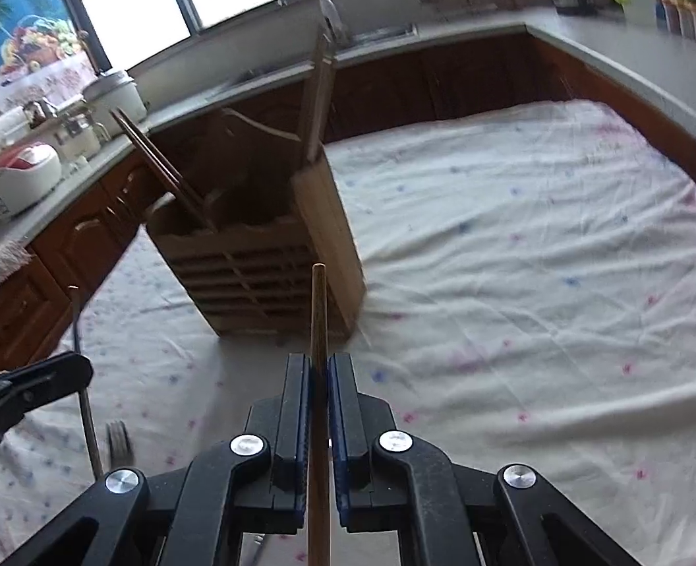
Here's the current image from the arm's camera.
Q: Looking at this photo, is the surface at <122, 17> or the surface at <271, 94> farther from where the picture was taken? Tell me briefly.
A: The surface at <122, 17> sits farther back.
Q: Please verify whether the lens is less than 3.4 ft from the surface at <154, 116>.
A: no
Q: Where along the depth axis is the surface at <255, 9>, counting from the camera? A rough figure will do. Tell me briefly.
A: Maybe 5 ft.
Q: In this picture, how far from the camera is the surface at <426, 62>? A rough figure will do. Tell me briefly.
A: The surface at <426, 62> sits about 4 ft away.
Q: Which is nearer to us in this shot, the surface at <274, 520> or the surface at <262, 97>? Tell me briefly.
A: The surface at <274, 520> is the nearer one.
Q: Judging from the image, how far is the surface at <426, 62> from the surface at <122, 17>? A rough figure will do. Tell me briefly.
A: Straight line: 6 ft.
